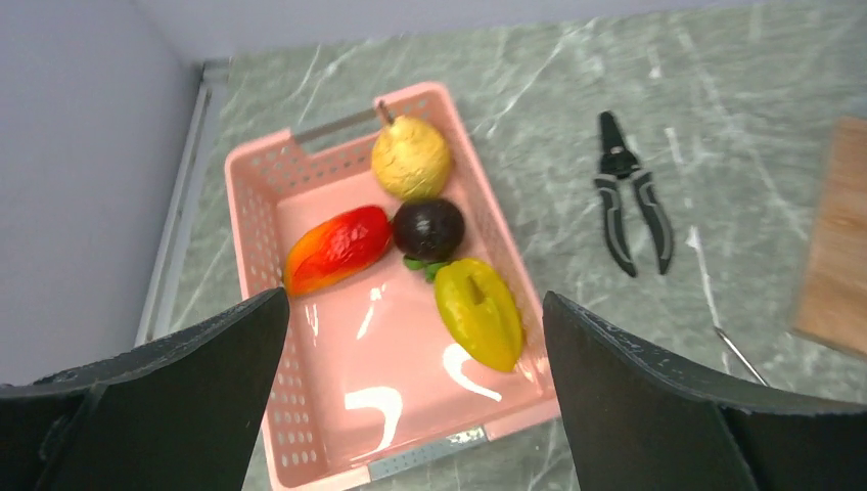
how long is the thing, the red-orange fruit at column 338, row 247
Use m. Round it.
0.11
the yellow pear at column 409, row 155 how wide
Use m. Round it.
0.07
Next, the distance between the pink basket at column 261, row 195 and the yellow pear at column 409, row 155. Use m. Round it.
0.16
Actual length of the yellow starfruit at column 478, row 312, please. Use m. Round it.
0.10
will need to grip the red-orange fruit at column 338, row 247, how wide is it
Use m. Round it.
0.05
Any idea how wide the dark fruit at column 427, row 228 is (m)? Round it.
0.06
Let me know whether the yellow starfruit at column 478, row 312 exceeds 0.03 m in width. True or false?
true
